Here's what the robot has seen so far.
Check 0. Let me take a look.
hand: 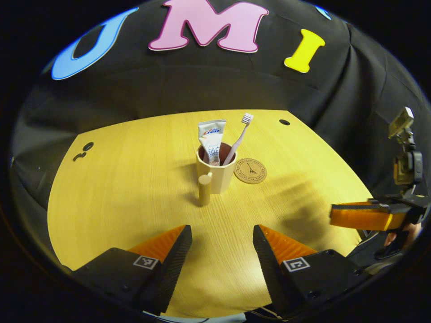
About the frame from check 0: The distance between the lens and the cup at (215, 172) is 9.9 in.
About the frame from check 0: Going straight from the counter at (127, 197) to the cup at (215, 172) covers 8.6 in.
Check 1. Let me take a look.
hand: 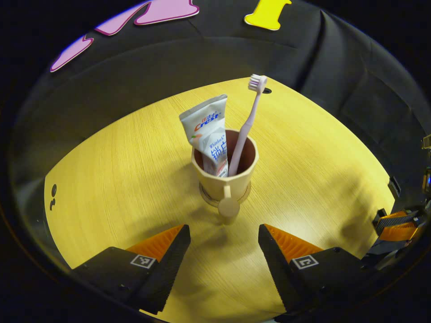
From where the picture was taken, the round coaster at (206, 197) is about 9.2 in away.
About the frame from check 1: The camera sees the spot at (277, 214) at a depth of 8.3 in.
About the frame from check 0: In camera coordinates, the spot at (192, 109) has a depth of 21.8 in.
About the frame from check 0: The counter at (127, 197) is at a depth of 10.8 in.
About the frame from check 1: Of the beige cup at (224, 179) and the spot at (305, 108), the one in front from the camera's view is the beige cup at (224, 179).
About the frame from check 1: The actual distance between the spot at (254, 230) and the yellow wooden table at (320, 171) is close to 8.0 in.
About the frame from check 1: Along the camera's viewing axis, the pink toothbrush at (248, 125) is 5.6 in out.
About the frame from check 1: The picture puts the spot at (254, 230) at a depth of 7.9 in.
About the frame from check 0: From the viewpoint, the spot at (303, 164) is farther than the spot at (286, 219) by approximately 5.2 in.
